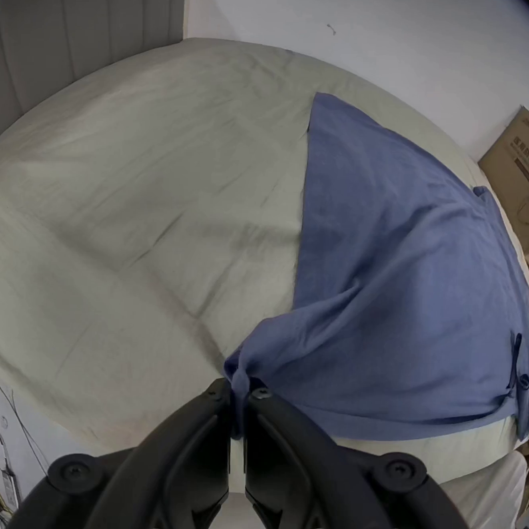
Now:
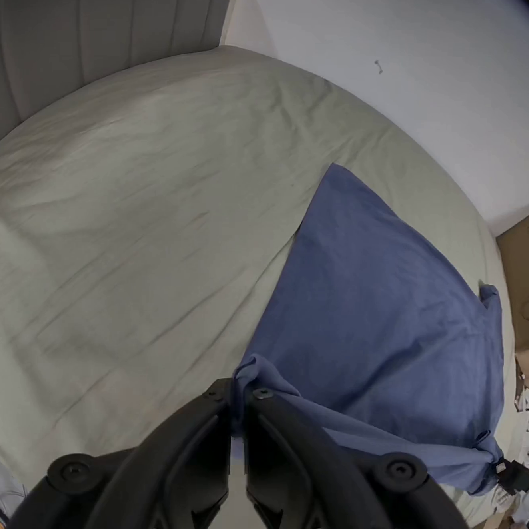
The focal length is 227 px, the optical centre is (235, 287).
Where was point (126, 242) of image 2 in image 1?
[170, 140]
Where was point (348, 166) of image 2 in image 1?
[331, 93]
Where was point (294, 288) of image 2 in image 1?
[323, 158]
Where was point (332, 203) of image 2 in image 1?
[328, 115]
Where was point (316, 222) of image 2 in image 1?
[320, 124]
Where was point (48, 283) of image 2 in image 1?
[95, 179]
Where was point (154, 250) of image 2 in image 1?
[197, 141]
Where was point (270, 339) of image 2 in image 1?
[320, 187]
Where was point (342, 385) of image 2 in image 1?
[393, 226]
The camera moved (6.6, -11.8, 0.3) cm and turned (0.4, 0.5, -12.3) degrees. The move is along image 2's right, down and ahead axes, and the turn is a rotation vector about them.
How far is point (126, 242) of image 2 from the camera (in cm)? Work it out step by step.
In image 1: (170, 140)
Lens distortion: too large to triangulate
Depth ≈ 19.3 cm
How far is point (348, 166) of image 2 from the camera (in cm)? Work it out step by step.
In image 1: (331, 93)
Lens distortion: too large to triangulate
Depth ≈ 31.8 cm
